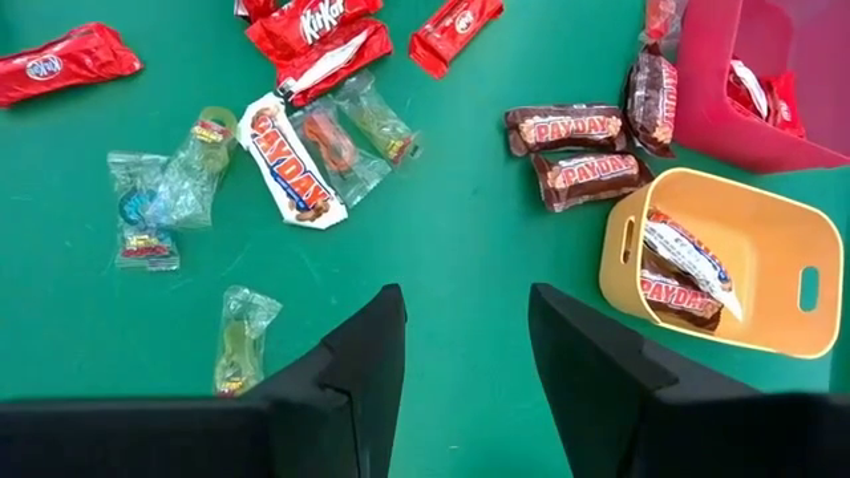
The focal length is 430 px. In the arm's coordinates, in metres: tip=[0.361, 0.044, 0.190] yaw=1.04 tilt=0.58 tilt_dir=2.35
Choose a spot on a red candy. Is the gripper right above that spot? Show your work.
Red candy: pixel (84, 59)
Spot straight below the gripper: (390, 318)
Gap right in the image ≈ -0.198 m
Gap up in the image ≈ 0.157 m
Image right, in the arm's axes = (cos(yaw), sin(yaw)) = (cos(1.04), sin(1.04)) = (0.506, 0.862)
Image up, in the arm's axes = (-sin(yaw), cos(yaw)) = (-0.862, 0.506)
Move = gap right × image right + gap up × image up = -0.198 × (0.506, 0.862) + 0.157 × (-0.862, 0.506) = (-0.236, -0.091) m
Target = tip + move = (0.361, 0.044) + (-0.236, -0.091) = (0.125, -0.047) m
Distance to move = √((-0.236)² + (-0.091)²) = 0.253 m
Lined up (within 0.02 m)? 0.253 ≥ 0.02, so no
